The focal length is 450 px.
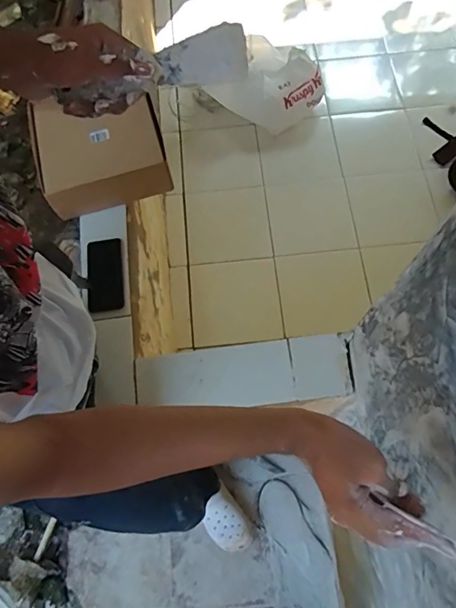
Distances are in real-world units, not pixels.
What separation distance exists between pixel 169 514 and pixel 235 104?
59.62 inches

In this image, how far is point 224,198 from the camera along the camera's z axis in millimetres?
1708

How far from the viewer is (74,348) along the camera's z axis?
0.596 meters

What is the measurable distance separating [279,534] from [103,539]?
507mm

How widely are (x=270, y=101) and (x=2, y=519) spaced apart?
5.734 feet

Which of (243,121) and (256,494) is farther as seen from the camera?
(243,121)

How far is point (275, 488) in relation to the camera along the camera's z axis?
52.40 inches

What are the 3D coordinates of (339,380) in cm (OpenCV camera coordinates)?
(20.7, 14.3, 83.9)

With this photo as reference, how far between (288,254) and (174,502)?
1.029 m

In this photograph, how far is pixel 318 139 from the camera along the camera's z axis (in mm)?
1749

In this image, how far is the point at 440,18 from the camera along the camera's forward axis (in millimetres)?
2076

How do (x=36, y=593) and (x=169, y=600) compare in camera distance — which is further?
(x=36, y=593)

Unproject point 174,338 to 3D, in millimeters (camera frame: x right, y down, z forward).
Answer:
(-168, 108, 1422)

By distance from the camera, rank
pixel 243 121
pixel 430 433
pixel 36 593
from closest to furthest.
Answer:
1. pixel 430 433
2. pixel 36 593
3. pixel 243 121

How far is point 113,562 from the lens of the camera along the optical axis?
1282 millimetres

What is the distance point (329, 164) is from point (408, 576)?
4.627 feet

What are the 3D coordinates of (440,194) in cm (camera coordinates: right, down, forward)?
(77.5, -39.9, 164.2)

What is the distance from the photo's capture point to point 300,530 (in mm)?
1280

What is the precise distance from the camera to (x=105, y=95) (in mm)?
434

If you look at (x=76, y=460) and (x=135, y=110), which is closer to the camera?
(x=76, y=460)

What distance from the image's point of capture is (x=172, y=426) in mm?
426

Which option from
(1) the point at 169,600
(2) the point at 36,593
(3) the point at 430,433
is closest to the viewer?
(3) the point at 430,433

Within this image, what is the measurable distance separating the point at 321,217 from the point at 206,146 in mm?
556
